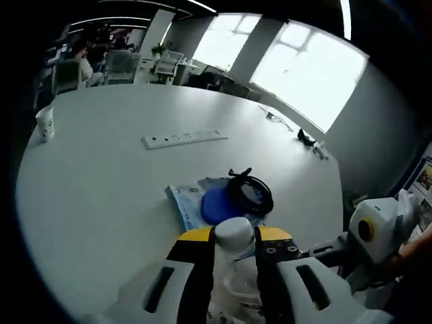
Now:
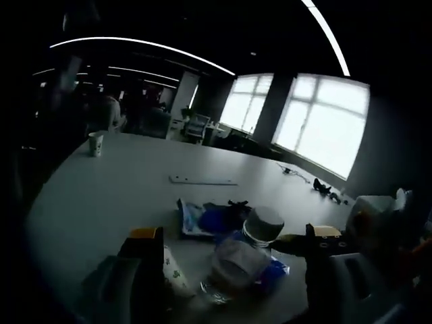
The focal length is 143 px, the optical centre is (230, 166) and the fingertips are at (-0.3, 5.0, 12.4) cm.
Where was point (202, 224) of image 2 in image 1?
[204, 213]
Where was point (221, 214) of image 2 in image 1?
[224, 194]
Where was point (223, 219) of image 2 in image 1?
[226, 200]
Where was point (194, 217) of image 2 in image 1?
[192, 205]
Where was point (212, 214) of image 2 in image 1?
[213, 196]
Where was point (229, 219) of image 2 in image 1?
[232, 198]
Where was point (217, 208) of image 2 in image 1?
[217, 186]
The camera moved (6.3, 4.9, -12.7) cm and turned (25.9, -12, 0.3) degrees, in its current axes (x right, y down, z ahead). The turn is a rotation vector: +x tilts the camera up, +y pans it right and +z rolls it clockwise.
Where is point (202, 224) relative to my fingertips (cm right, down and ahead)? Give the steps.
Same point in image 1: (204, 213)
Lens distortion: small
With the camera's turn undone = (204, 213) rotated by (-25.9, 12, -0.3) degrees = (232, 303)
Disparity in y = 303 − 224 = 79 px
Pixels from centre = 303 − 166 = 137 px
Depth = (focal length × move down − pixels from centre × move ahead) ÷ disparity = (143 × 4.9 − 137 × (-12.7)) ÷ 79 = (700.7 − (-1739.9)) ÷ 79 = 2440.6 ÷ 79 = 30.9 cm
Right of the camera ≈ -6.4 cm
Down from the camera ≈ 13.5 cm
From the fingertips = (right, down, depth) − fingertips = (-6.4, 13.5, 30.9) − (-0.3, 5.0, 12.4) = (-6.1, 8.5, 18.5) cm
If I closed now, would that point be between the fingertips? no
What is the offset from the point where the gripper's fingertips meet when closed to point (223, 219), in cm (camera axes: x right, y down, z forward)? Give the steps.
Same point in image 1: (226, 200)
Lens distortion: small
With the camera's turn undone = (226, 200) rotated by (-25.9, 12, -0.3) degrees = (260, 285)
Disparity in y = 285 − 219 = 66 px
Pixels from centre = 285 − 166 = 119 px
Depth = (focal length × move down − pixels from centre × move ahead) ÷ disparity = (143 × 4.9 − 119 × (-12.7)) ÷ 66 = (700.7 − (-1511.3)) ÷ 66 = 2212 ÷ 66 = 33.5 cm
Right of the camera ≈ -1.6 cm
Down from the camera ≈ 13.2 cm
From the fingertips = (right, down, depth) − fingertips = (-1.6, 13.2, 33.5) − (-0.3, 5.0, 12.4) = (-1.3, 8.2, 21.1) cm
If I closed now, would that point be between the fingertips? no
